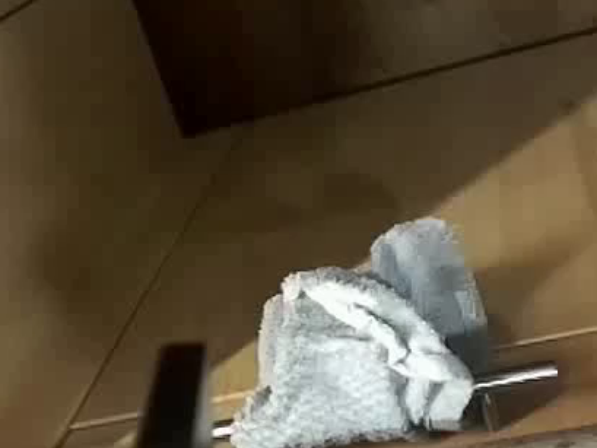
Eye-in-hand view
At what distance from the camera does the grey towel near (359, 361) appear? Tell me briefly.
52.9 cm.

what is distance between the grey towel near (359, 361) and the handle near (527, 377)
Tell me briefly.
8.2 cm or so.

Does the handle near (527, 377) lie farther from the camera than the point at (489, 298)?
Nope

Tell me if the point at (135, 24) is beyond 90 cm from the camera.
Yep

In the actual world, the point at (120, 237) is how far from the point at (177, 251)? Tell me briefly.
My estimate is 10.0 cm.

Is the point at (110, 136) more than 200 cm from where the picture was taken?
Nope

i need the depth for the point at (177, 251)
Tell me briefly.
About 93.2 cm.

